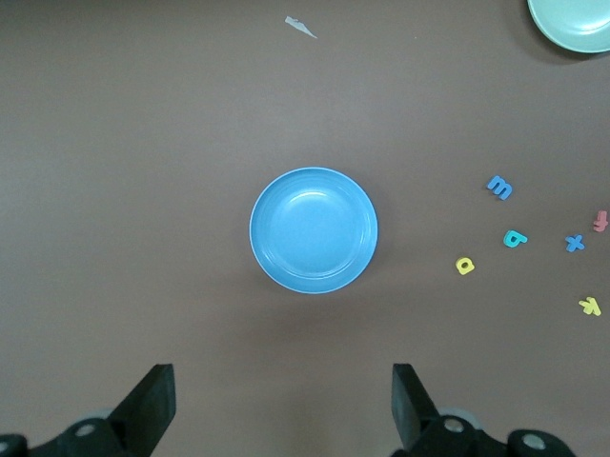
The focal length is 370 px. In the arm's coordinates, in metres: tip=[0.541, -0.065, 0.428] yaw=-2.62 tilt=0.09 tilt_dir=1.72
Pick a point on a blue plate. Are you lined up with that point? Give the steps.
Blue plate: at (315, 219)
Where the gripper would land: (310, 225)
Offset right in the picture ~ 0.008 m
Offset up in the picture ~ 0.009 m
Picture right, in the arm's axes = (cos(yaw), sin(yaw)) = (cos(-2.62), sin(-2.62)) = (-0.867, -0.498)
Picture up, in the arm's axes = (-sin(yaw), cos(yaw)) = (0.498, -0.867)
Move = offset right * picture right + offset up * picture up = 0.008 * (-0.867, -0.498) + 0.009 * (0.498, -0.867) = (-0.002, -0.012) m
Goal = tip + move = (0.541, -0.065) + (-0.002, -0.012) = (0.539, -0.077) m
Distance to move = sqrt((-0.002)**2 + (-0.012)**2) = 0.012 m
Lined up (within 0.02 m)? 0.012 < 0.02, so yes
